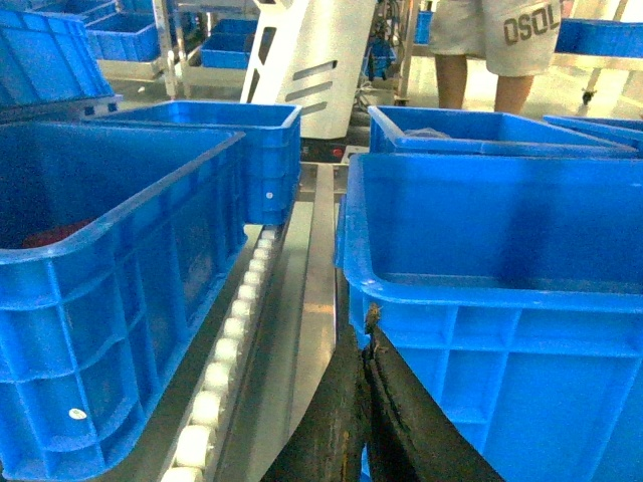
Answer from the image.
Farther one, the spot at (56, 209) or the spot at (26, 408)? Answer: the spot at (56, 209)
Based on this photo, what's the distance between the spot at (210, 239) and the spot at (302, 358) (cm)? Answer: roughly 17.7 cm
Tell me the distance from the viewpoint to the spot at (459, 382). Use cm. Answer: roughly 20.8 cm
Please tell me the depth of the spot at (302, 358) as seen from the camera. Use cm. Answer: roughly 37.2 cm
